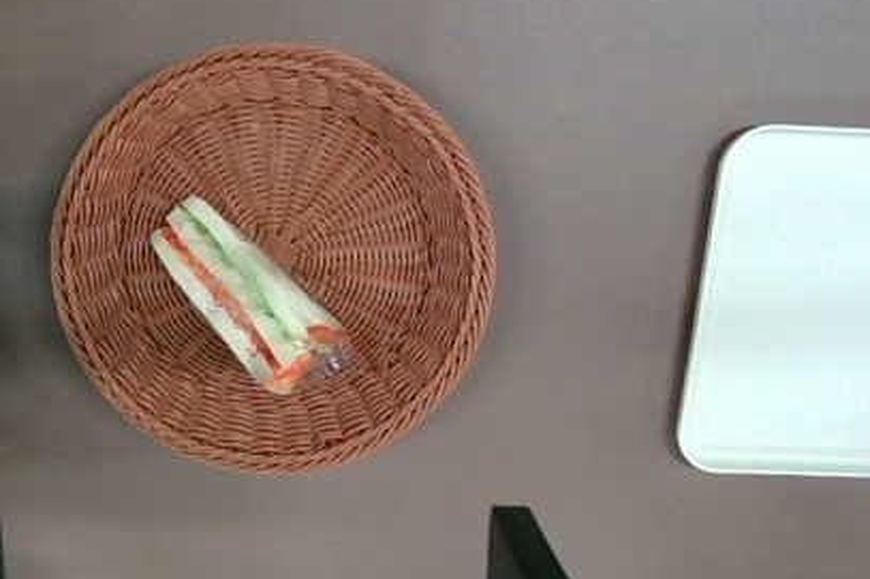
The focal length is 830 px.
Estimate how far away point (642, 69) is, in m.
0.570
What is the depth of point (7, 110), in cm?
57.8
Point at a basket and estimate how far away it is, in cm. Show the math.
Pixel: (370, 137)
Opposite edges: (50, 258), (494, 258)
Span in pixels = 494 − 50 = 444 px
True span ≈ 29.3 cm
Depth = focal length × true span / span in pixels = 830 × 29.3 / 444 = 54.8 cm
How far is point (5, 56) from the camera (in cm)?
56.9
